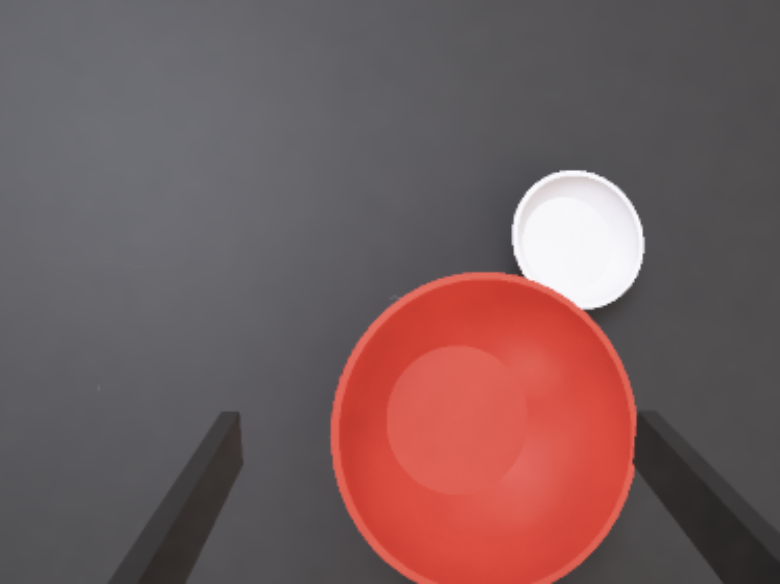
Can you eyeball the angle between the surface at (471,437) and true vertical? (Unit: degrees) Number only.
90
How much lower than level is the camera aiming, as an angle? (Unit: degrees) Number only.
78
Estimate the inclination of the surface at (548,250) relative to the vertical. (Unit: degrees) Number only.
90
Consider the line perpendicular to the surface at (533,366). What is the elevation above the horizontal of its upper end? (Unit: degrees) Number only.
46
